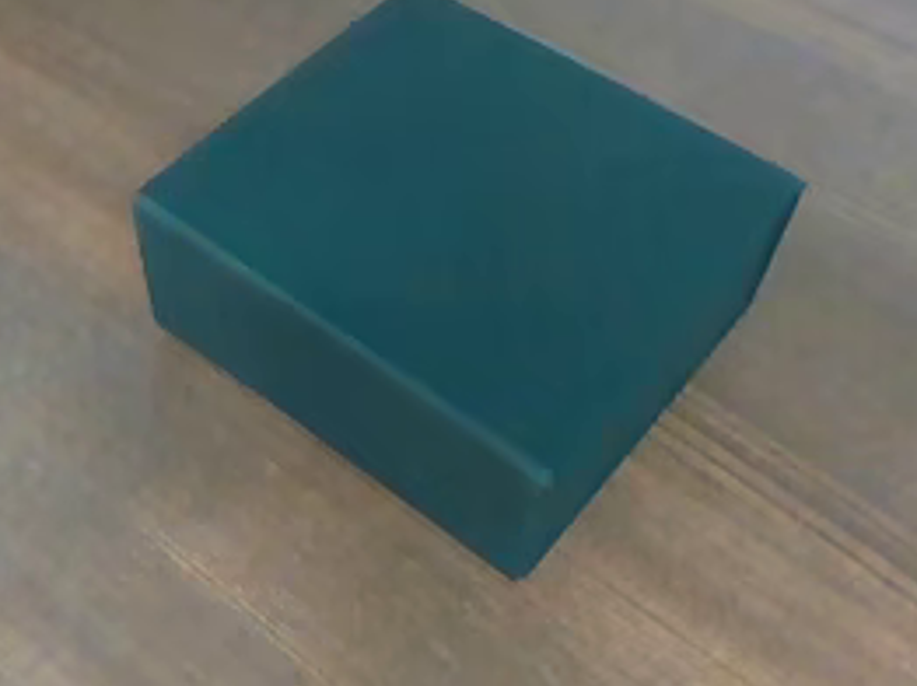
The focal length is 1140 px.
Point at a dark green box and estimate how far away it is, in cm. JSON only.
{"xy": [463, 239], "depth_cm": 43.8}
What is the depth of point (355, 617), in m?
0.447
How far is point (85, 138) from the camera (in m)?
0.593
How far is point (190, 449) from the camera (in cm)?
48.9
